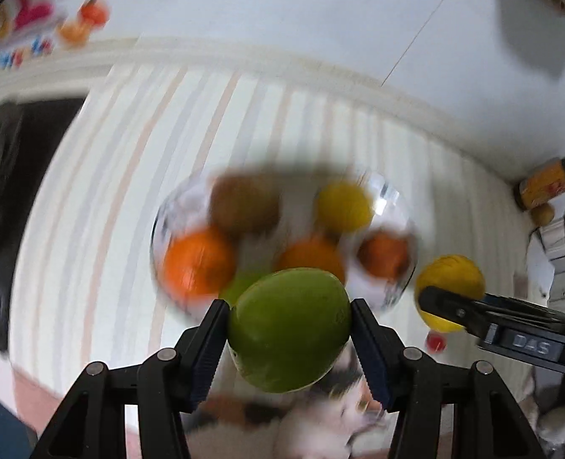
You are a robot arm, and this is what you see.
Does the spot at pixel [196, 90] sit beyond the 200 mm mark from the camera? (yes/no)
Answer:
Yes.
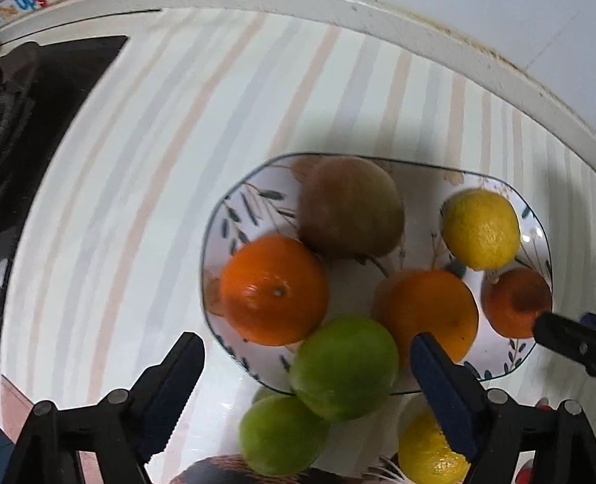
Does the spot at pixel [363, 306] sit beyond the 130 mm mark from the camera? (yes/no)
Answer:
Yes.
